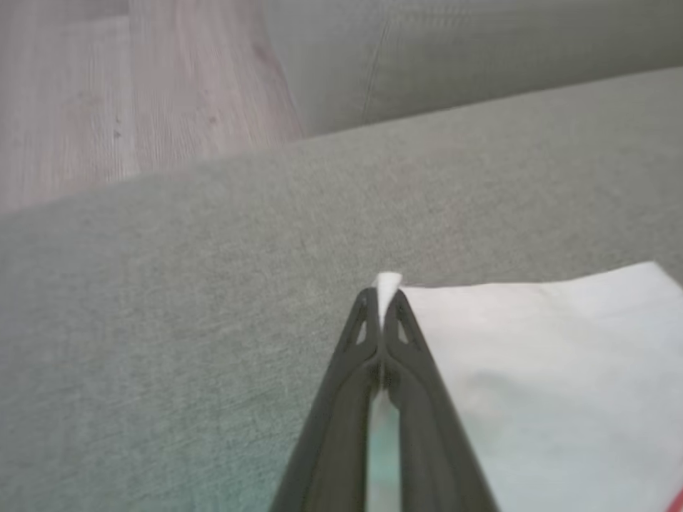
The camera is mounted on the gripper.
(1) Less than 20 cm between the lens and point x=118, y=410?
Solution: Yes.
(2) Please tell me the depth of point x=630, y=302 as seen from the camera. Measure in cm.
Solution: About 12.2 cm.
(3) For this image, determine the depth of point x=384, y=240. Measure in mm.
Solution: About 146 mm.
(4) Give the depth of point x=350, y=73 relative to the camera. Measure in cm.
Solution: About 31.8 cm.
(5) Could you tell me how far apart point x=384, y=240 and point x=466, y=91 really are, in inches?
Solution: About 9.4 in.
